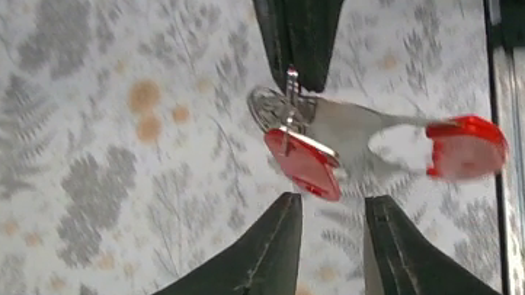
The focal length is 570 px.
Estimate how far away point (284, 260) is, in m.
0.11
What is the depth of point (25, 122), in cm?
64.3
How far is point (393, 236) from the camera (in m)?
0.11
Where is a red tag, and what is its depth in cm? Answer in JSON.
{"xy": [470, 146], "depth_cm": 19.6}
